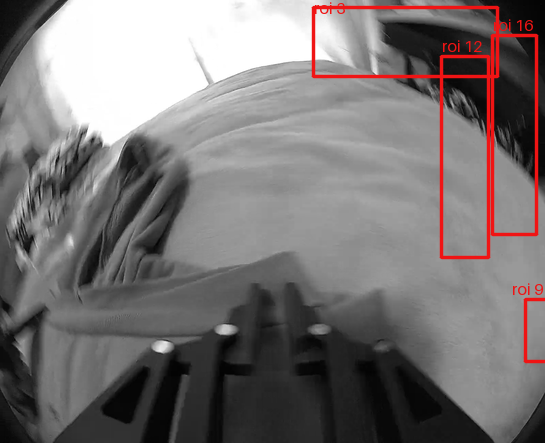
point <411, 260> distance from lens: 11.8 cm
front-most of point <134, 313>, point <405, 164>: Point <134, 313>
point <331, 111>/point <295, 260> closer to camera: Point <295, 260>
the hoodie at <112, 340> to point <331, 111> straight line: 40.0 cm
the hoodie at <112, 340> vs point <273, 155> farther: Point <273, 155>
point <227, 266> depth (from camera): 15.0 cm
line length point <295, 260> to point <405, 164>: 15.2 cm
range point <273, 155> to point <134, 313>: 22.0 cm
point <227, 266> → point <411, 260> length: 13.1 cm
